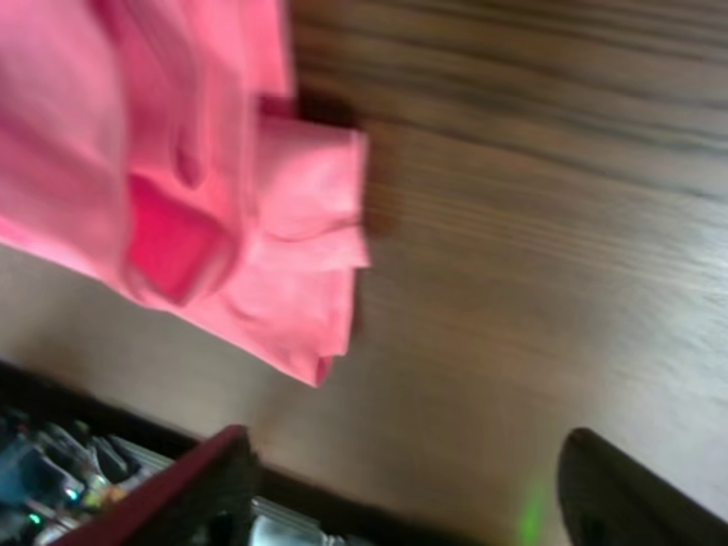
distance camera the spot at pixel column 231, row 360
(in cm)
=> From where the picture was taken, the spot at pixel column 231, row 360 is about 27.1 cm away.
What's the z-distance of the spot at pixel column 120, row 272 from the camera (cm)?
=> The spot at pixel column 120, row 272 is at a depth of 14.7 cm.
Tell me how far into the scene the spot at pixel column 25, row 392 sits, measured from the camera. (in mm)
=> The depth of the spot at pixel column 25, row 392 is 492 mm.
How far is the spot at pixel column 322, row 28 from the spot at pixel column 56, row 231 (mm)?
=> The spot at pixel column 322, row 28 and the spot at pixel column 56, row 231 are 100 mm apart.
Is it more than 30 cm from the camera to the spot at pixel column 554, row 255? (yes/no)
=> No.
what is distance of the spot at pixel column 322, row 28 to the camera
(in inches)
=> The estimated depth of the spot at pixel column 322, row 28 from the camera is 4.5 in.
